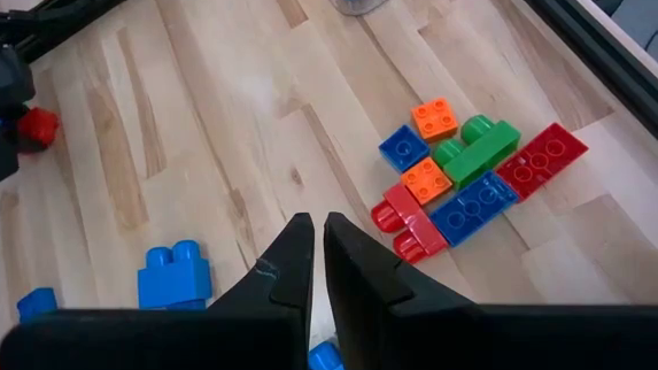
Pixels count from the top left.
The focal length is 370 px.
Q1. Looking from the bottom of the picture upward, is the chunky green block at (493, 138) seen earlier than the blue block at (488, 195)?
A1. no

Q2. Viewed upside down, would the chunky green block at (493, 138) look lower in the photo than the blue block at (488, 195)?
A2. yes

Q3. Hit the chunky green block at (493, 138) from its right side, as seen in the image: would it move toward the picture's middle?
A3. yes

